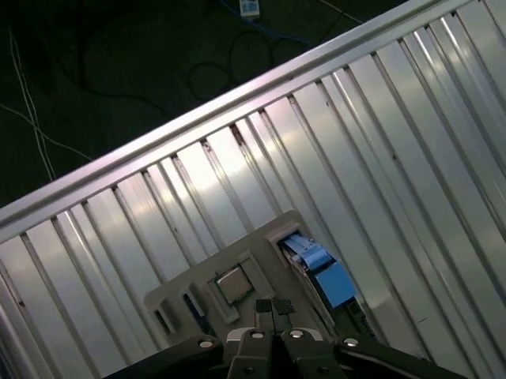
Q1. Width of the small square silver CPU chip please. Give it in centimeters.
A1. 3.3 cm.

